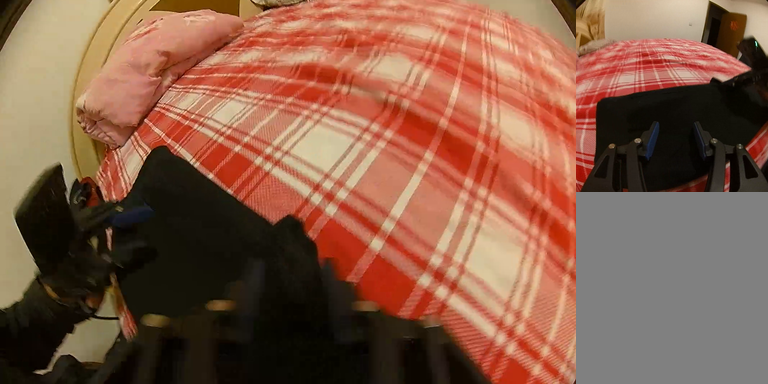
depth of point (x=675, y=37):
77.6 inches
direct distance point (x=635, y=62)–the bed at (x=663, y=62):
4.3 inches
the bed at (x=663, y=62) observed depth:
12.5 inches
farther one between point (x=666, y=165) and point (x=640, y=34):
point (x=640, y=34)
